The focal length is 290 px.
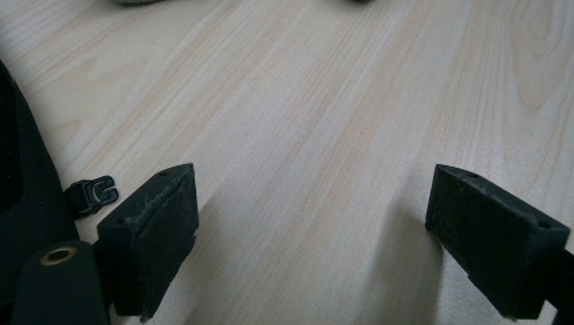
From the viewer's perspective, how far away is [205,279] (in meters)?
0.096

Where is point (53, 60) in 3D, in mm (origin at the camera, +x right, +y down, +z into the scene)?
(-112, -49, 140)

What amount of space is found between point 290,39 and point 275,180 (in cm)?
7.7

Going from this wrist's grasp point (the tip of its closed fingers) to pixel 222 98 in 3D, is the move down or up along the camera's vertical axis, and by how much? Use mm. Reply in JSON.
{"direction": "up", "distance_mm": 36}

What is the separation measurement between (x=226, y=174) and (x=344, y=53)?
3.26 inches

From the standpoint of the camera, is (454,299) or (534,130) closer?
(454,299)

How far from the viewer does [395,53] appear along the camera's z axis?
143 millimetres

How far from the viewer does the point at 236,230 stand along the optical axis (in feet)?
0.338

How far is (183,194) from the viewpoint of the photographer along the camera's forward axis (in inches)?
3.12

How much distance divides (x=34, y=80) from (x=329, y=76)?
136mm

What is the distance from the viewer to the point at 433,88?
133 mm

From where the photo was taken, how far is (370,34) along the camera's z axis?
150 millimetres

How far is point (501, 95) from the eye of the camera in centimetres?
13.2

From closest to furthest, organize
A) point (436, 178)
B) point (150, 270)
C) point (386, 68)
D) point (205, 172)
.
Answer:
point (150, 270) → point (436, 178) → point (205, 172) → point (386, 68)

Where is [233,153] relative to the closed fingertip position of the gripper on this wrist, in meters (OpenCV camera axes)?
(-0.031, -0.011, 0.003)

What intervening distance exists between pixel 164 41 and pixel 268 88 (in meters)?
0.061

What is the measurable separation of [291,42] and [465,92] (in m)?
0.084

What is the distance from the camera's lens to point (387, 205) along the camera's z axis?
108 mm

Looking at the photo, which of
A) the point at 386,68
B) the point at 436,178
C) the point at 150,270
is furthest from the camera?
the point at 386,68

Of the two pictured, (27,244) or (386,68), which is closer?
(27,244)

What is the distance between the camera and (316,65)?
0.457ft

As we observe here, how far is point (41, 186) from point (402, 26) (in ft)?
0.566

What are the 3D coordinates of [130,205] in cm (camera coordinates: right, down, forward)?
(-3.5, 0.9, 6.5)

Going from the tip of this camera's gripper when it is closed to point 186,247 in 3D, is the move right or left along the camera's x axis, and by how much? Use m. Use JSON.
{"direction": "left", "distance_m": 0.038}

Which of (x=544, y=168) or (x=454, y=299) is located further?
(x=544, y=168)

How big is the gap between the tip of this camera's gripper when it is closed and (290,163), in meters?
0.011

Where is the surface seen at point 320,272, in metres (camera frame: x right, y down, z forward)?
(0.011, 0.036, 0.097)
